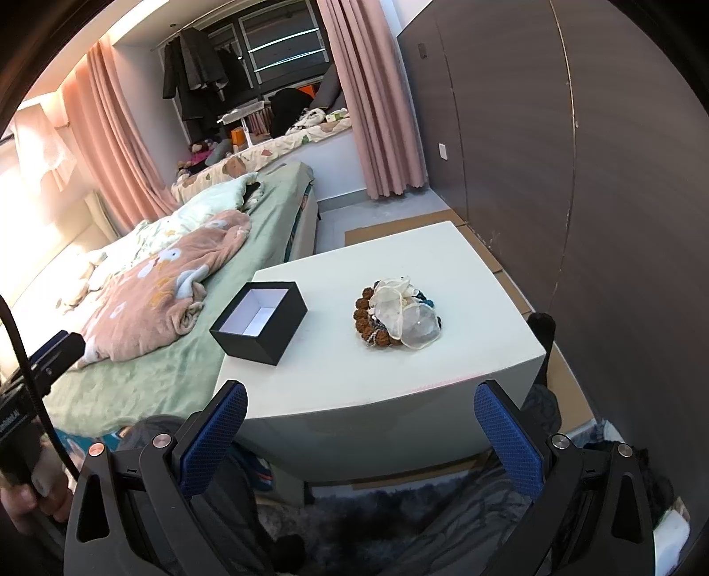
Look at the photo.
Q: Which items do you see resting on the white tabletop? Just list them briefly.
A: open black box, pile of beaded jewelry with a translucent pouch
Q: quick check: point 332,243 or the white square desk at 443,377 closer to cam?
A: The white square desk at 443,377.
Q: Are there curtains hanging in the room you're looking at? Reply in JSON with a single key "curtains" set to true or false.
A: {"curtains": true}
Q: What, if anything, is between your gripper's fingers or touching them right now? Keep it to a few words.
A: nothing, the gripper is empty
